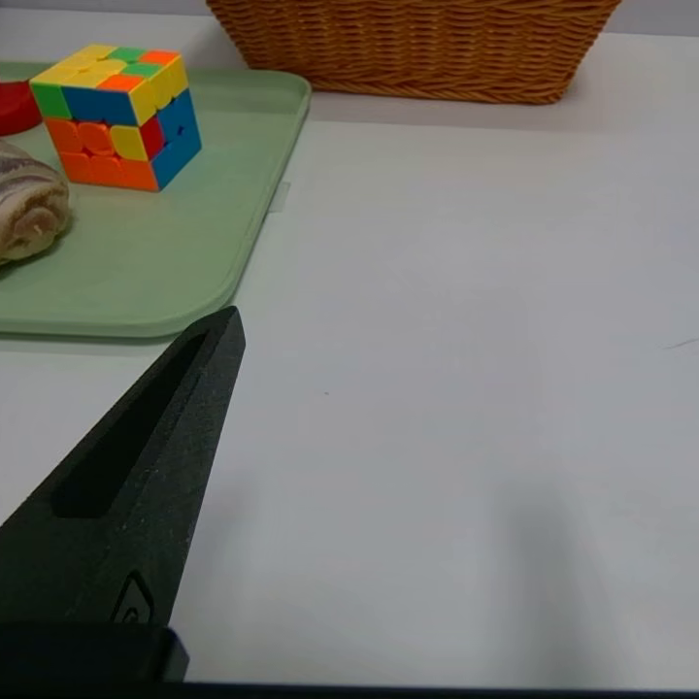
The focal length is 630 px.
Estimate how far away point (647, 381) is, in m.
0.254
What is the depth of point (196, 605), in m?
0.184
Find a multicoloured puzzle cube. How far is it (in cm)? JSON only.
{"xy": [114, 100], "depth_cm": 30.7}
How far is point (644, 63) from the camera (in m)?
0.506
